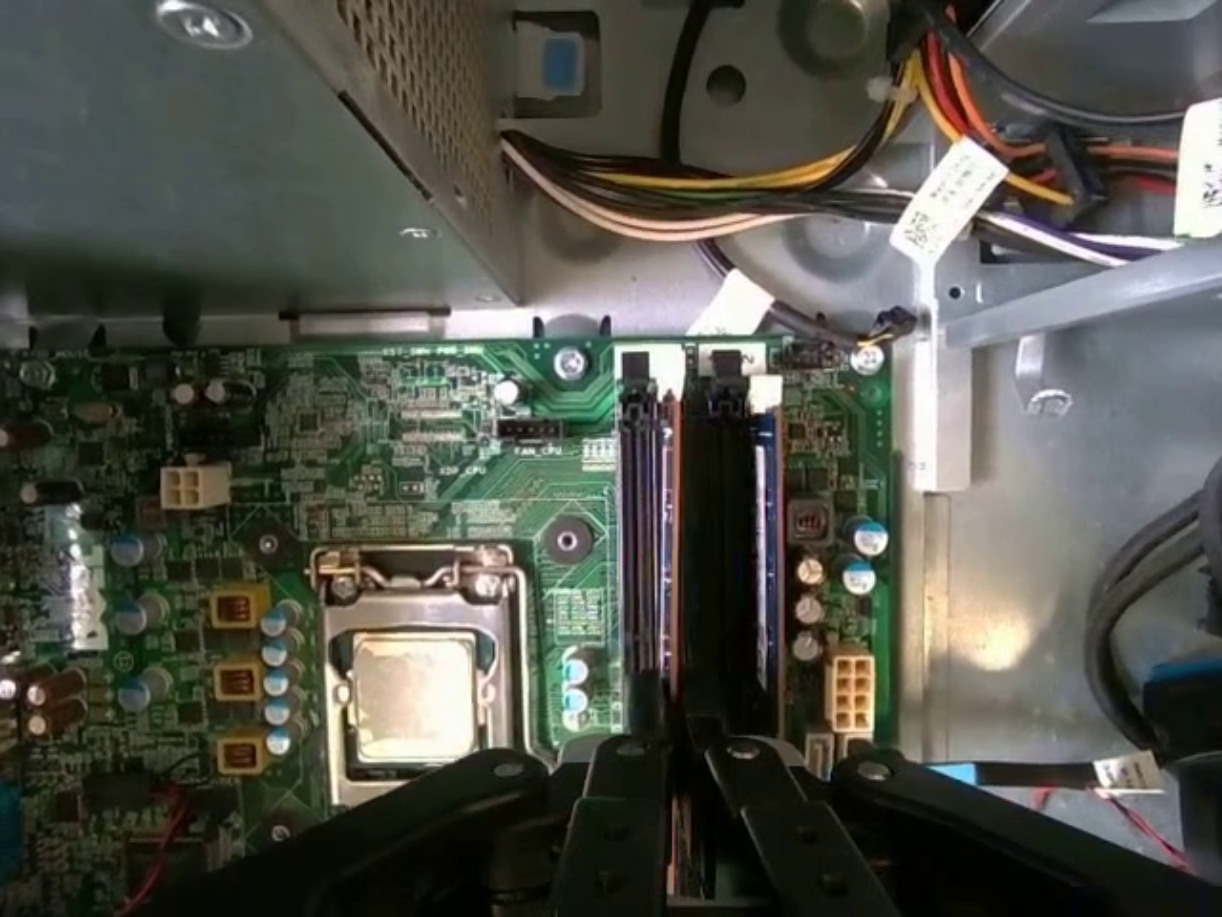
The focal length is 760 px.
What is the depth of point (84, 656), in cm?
19.0
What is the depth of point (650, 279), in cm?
19.2
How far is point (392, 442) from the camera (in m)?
0.186
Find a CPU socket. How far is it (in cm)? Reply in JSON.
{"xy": [426, 679], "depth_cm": 18.5}
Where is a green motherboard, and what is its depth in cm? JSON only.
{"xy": [308, 574], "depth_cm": 18.7}
